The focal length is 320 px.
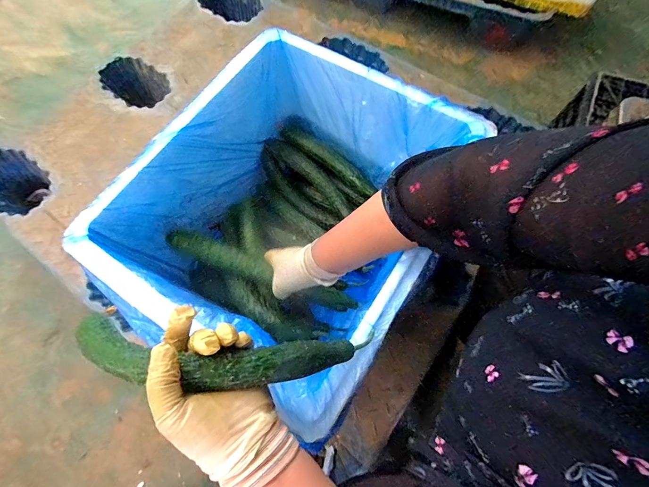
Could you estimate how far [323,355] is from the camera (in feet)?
0.960

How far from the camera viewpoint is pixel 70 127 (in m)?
0.867

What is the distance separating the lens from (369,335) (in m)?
0.339

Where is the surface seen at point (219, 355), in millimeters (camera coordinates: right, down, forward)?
(-88, 94, 267)

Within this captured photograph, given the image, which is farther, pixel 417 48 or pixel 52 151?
pixel 417 48

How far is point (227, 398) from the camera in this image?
258 millimetres

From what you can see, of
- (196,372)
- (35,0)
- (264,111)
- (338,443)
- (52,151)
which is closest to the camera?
(196,372)

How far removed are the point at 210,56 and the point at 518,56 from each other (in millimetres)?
1002

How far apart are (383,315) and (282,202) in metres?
0.352

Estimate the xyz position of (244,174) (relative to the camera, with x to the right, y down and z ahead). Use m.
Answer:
(-0.157, -0.135, 0.619)

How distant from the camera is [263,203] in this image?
63.2 cm

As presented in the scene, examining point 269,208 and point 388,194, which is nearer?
point 388,194

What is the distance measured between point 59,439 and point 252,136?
81.3 cm

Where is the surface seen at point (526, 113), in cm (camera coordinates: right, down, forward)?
(70.9, -45.7, 111.4)

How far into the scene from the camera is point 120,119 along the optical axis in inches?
34.27

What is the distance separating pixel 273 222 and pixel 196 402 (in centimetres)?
40.4

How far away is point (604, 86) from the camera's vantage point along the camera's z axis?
753 millimetres

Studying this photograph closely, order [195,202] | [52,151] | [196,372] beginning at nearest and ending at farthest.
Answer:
[196,372] → [195,202] → [52,151]

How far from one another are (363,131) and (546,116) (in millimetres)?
915

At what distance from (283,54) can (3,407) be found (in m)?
1.012

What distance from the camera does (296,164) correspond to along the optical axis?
631 mm

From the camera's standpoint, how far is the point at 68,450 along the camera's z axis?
718 mm

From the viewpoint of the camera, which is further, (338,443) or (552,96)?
(552,96)
